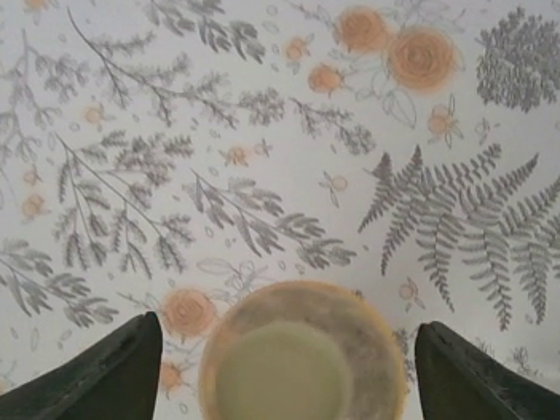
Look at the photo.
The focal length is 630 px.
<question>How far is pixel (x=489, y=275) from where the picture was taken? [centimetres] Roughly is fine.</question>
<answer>around 35 centimetres</answer>
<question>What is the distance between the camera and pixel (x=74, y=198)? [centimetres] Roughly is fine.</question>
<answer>around 39 centimetres</answer>
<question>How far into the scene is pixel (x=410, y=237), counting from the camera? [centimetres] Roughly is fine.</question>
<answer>around 36 centimetres</answer>
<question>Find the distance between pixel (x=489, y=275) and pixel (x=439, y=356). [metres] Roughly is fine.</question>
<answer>around 0.24 metres</answer>
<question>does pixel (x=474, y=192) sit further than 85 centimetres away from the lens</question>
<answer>no</answer>
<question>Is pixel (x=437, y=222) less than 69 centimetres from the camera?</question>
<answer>yes</answer>
